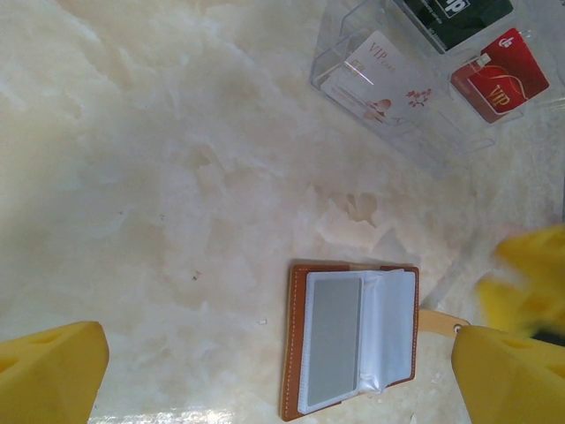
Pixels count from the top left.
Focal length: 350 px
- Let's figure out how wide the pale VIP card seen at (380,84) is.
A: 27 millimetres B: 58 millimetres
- B
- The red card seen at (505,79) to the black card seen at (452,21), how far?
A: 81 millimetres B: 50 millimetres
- A
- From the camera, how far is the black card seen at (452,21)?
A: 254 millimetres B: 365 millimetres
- A
